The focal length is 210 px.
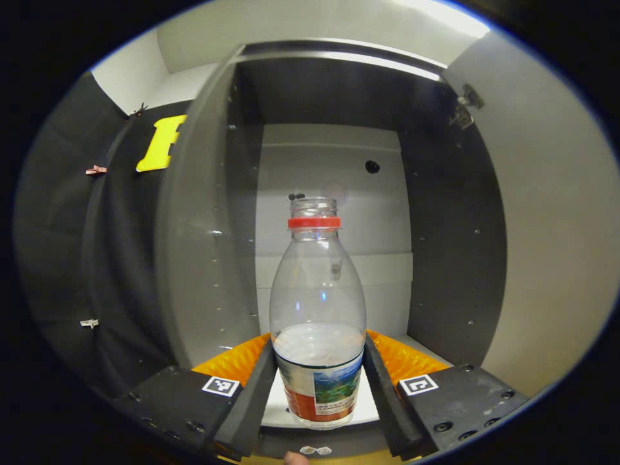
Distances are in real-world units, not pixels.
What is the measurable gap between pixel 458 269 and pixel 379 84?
0.393m

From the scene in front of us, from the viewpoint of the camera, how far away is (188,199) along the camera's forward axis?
158mm

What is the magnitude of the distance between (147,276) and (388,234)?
0.752 metres

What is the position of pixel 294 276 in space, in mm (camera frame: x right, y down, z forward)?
(-8, 26, 105)

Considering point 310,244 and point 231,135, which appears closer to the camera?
point 310,244

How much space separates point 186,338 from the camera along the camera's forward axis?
131 millimetres

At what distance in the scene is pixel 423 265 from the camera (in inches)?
15.18

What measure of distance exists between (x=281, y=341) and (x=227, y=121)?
284mm

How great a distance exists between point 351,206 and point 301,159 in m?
0.168

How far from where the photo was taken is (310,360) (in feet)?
0.305

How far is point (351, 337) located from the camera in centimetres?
9.9

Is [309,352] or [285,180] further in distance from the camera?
[285,180]

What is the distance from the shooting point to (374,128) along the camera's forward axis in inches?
18.90

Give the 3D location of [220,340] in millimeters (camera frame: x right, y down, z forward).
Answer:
(-107, 142, 196)

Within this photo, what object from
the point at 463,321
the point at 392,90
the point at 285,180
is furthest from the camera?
the point at 285,180

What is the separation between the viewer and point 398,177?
46.3 centimetres

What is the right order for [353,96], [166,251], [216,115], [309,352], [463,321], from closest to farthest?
1. [309,352]
2. [166,251]
3. [216,115]
4. [463,321]
5. [353,96]

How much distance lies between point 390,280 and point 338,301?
0.370 metres

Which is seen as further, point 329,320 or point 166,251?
point 166,251

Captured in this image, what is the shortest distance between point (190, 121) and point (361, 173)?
0.393m

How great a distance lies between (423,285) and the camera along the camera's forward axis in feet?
1.238

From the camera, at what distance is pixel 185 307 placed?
0.465 feet

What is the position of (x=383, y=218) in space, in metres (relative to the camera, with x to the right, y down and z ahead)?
(0.167, -0.036, 0.444)
